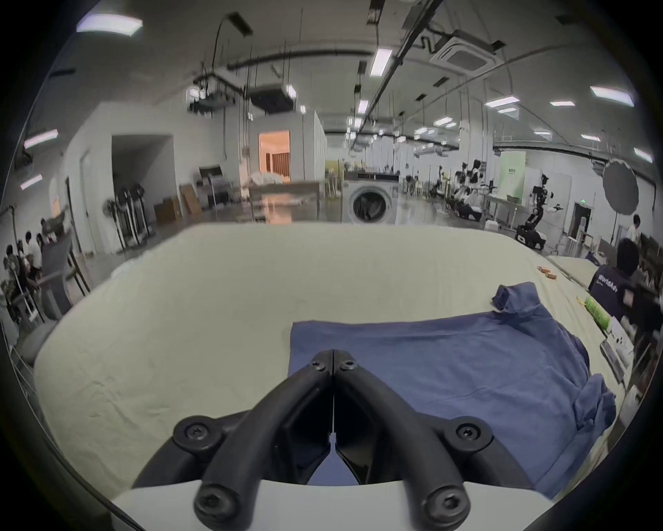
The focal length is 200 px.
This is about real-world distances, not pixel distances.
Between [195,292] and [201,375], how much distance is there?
0.247 m

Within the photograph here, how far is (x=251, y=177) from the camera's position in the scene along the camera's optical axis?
1819mm

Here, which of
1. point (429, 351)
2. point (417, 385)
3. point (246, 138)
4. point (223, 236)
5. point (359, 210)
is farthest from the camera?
point (246, 138)

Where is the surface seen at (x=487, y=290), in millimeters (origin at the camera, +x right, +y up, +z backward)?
(421, -68, -421)

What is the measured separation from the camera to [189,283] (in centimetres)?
43.2

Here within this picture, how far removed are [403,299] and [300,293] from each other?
0.226m

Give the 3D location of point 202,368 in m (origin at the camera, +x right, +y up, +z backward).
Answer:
(-0.199, -0.156, -0.230)

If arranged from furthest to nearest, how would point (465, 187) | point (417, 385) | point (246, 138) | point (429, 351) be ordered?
point (246, 138)
point (465, 187)
point (429, 351)
point (417, 385)

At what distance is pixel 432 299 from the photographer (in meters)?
0.401

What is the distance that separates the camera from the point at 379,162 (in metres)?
7.059

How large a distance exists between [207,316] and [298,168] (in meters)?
6.816

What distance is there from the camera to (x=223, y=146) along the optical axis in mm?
5024

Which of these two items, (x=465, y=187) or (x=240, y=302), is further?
(x=465, y=187)

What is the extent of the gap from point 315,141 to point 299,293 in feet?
22.814

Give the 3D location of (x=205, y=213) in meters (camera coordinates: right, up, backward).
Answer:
(-3.403, 1.396, -4.430)

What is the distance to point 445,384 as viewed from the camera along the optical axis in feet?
0.714

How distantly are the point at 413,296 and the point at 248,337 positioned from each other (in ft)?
1.142

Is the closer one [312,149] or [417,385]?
[417,385]

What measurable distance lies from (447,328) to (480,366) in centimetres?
9.7

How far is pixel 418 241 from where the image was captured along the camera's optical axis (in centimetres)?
73.3

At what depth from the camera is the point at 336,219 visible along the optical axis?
3.478 meters

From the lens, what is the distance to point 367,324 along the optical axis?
330mm
